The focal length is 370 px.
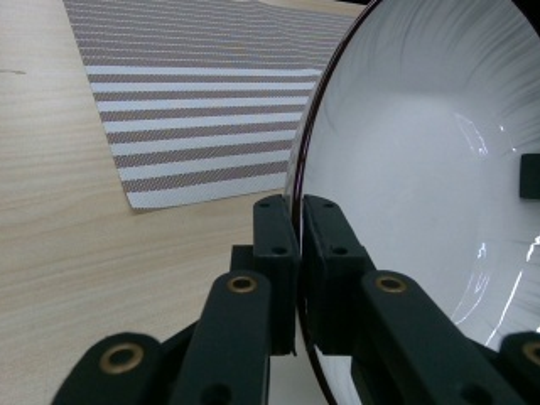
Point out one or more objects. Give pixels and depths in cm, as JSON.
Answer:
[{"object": "placemat", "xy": [196, 102], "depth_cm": 30.4}, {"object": "plate", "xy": [449, 169], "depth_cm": 17.9}]

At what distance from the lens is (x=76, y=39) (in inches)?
12.05

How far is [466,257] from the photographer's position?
0.588ft

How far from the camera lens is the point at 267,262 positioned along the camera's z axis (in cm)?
7.8

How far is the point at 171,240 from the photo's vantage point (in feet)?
0.701

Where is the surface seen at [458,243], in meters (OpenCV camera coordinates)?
(0.091, 0.020, 0.178)

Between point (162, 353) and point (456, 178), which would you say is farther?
point (456, 178)

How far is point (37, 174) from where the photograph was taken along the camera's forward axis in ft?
0.697

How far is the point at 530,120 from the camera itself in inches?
7.46

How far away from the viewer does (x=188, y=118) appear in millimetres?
287

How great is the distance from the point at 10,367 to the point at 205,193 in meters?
0.137

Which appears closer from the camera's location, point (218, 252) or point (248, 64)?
point (218, 252)

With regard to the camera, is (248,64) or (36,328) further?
(248,64)

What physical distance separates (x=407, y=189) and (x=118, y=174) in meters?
0.171

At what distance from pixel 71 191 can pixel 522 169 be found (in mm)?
252

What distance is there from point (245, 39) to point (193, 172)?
222mm

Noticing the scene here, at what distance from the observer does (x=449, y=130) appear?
178 mm

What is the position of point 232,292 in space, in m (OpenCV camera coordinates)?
(-0.007, 0.017, 0.068)
